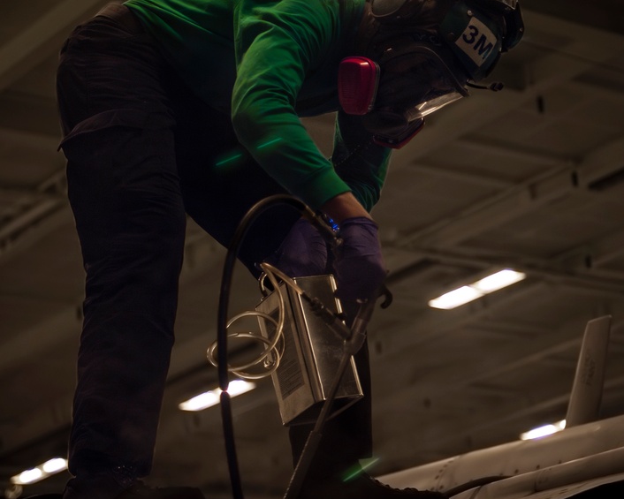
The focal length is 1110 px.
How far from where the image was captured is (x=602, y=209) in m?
13.5

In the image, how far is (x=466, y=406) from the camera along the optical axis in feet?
68.6

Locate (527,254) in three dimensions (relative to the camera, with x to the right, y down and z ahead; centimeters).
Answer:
(285, 7, 1469)

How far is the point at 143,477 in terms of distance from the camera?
252 cm

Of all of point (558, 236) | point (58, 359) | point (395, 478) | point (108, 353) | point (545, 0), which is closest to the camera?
point (108, 353)

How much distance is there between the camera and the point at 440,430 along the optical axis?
71.4 ft

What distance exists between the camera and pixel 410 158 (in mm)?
11472

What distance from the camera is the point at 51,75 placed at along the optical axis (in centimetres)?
1001

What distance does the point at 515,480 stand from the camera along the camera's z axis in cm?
370

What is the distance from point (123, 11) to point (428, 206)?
404 inches

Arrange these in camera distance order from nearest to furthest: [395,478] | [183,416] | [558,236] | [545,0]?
[395,478] → [545,0] → [558,236] → [183,416]

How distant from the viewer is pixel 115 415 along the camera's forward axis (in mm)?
2451

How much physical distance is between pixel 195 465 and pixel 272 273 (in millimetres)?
20392

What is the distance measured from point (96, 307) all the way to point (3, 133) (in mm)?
8471

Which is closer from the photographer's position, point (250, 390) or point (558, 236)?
point (558, 236)

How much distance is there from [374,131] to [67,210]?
9.30 m

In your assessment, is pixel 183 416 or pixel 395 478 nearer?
pixel 395 478

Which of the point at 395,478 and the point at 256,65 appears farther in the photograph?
the point at 395,478

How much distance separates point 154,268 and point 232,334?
28cm

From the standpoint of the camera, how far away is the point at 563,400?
67.2 ft

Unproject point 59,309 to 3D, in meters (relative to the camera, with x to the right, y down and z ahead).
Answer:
(-3.35, 0.80, 14.97)

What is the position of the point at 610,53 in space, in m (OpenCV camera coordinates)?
(2.69, -1.77, 9.95)

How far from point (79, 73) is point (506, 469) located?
2.49 meters
